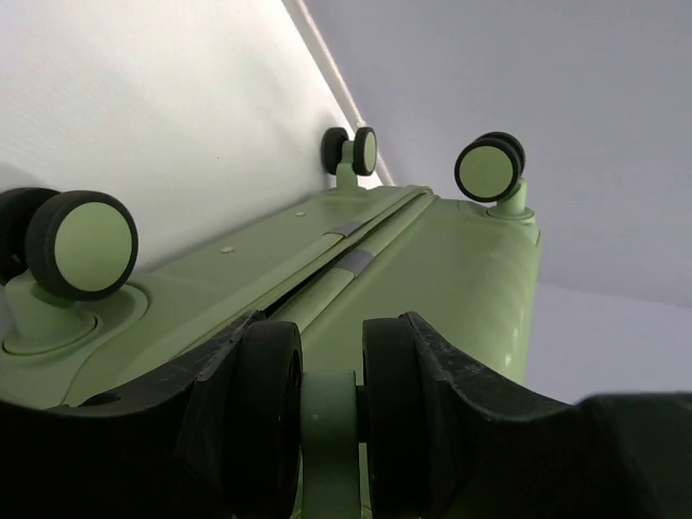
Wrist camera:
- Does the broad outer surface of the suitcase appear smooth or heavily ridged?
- The broad outer surface of the suitcase appears smooth.
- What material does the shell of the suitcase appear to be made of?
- Hard plastic
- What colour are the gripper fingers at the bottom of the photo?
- The gripper fingers are black.
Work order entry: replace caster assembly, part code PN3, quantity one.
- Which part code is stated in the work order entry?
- PN3
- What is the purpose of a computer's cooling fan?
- A cooling fan moves air through the computer to prevent its components from overheating.
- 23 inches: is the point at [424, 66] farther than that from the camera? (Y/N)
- N.
